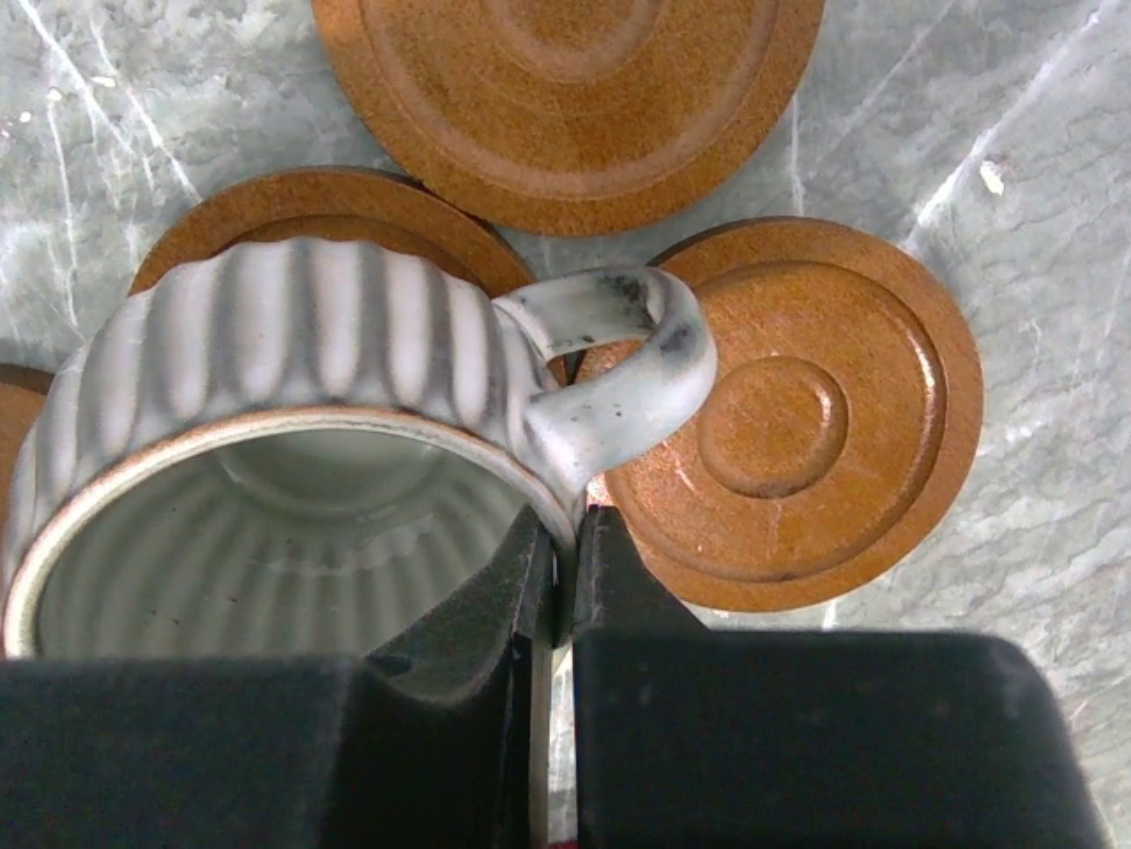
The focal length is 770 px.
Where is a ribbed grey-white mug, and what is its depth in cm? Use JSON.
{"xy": [308, 425], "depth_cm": 10.4}
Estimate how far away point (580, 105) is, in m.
0.173
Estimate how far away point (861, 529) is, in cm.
21.4
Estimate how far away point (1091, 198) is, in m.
0.192
